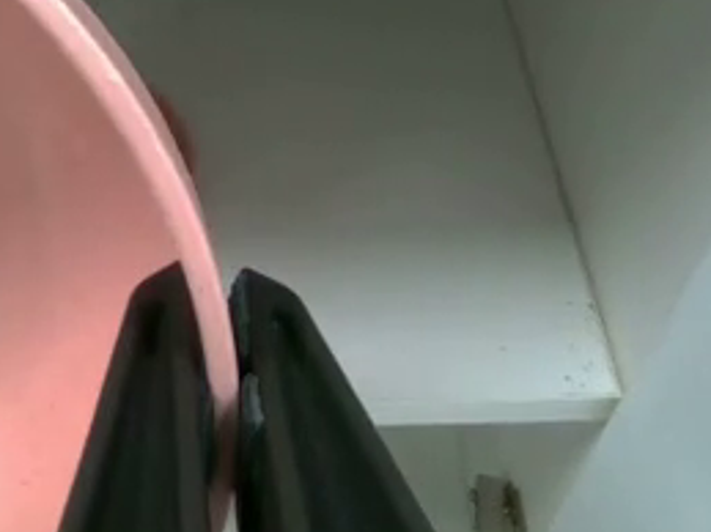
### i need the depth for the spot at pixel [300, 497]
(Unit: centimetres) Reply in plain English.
From the viewpoint of this photo, the spot at pixel [300, 497] is 9 centimetres away.

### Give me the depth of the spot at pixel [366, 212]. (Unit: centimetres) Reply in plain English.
Relative to the camera, the spot at pixel [366, 212] sits at a depth of 40 centimetres.

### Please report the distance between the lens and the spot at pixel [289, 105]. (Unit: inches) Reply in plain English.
In this image, the depth of the spot at pixel [289, 105] is roughly 17 inches.

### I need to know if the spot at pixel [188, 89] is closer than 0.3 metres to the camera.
no

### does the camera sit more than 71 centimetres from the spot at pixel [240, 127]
no

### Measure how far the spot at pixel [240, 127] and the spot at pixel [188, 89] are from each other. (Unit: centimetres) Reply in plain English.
Measured in 3D, the distance from the spot at pixel [240, 127] to the spot at pixel [188, 89] is 4 centimetres.

